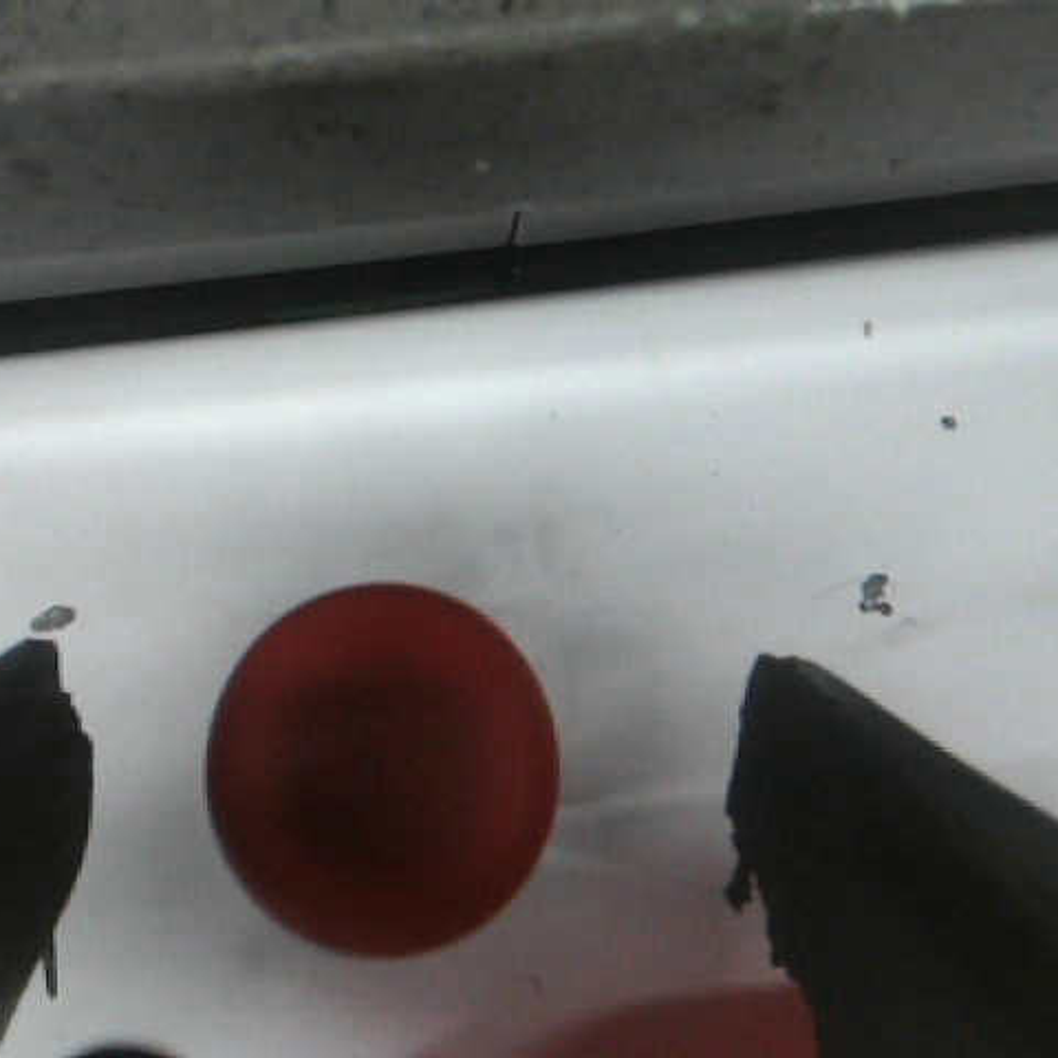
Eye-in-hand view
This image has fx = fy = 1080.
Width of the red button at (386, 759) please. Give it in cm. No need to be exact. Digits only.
4
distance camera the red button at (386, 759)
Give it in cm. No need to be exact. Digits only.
12
